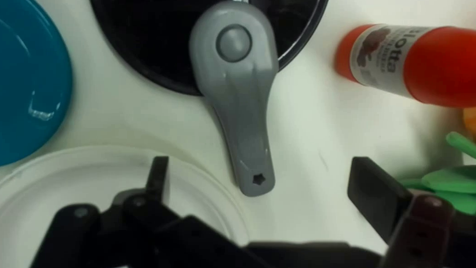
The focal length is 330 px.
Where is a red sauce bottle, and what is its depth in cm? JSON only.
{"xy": [437, 66], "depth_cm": 12.6}
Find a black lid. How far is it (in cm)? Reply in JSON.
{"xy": [168, 24], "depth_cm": 16.6}
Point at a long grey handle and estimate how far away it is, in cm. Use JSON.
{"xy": [240, 110], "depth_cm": 17.6}
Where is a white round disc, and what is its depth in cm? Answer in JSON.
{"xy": [82, 179], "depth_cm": 19.2}
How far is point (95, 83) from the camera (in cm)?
17.8
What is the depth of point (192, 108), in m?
0.190
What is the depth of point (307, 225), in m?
0.232
